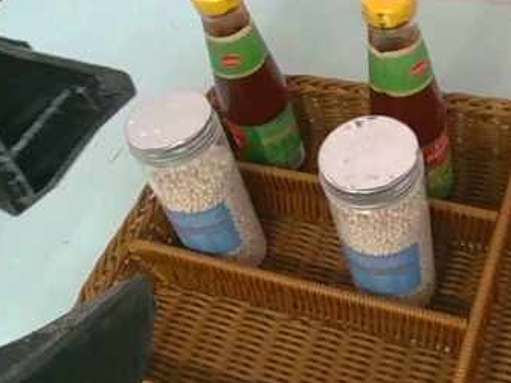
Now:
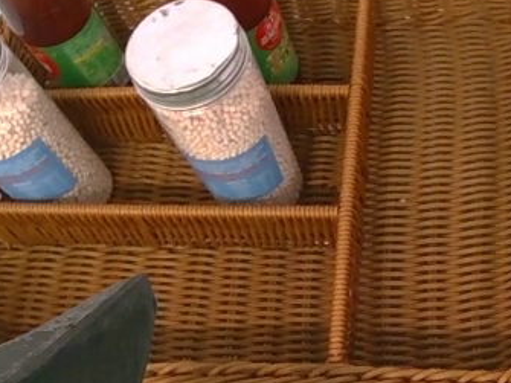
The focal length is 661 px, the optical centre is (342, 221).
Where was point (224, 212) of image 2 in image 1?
[362, 300]
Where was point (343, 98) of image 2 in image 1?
[490, 222]
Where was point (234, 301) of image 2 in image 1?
[350, 382]
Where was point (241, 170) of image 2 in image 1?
[388, 267]
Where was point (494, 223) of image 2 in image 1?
out of view
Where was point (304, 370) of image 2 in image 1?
out of view
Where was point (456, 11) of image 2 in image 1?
out of view
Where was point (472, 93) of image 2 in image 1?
out of view
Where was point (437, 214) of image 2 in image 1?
out of view
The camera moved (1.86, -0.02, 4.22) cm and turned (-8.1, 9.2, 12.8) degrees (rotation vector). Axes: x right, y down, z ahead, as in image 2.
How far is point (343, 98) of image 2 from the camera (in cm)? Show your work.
Match in image 1: (490, 222)
Lens distortion: small
Corrected for the turn = (490, 222) rotated by (8.1, -9.2, -12.8) degrees = (370, 109)
Parallax in x = 370 - 343 = 27 px
Pixels from centre = 370 - 342 = 28 px
Depth = (focal length * move right - pixels from centre * move ahead) / parallax = (661 * 1.86 - 28 * 4.22) / 27 = (1229.46 - 118.16) / 27 = 1111.3 / 27 = 41.2 cm
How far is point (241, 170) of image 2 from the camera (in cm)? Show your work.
Match in image 1: (388, 267)
Lens distortion: small
Corrected for the turn = (388, 267) rotated by (8.1, -9.2, -12.8) degrees = (281, 174)
Parallax in x = 281 - 241 = 40 px
Pixels from centre = 281 - 342 = -61 px
Depth = (focal length * move right - pixels from centre * move ahead) / parallax = (661 * 1.86 - (-61) * 4.22) / 40 = (1229.46 - (-257.42)) / 40 = 1486.88 / 40 = 37.2 cm
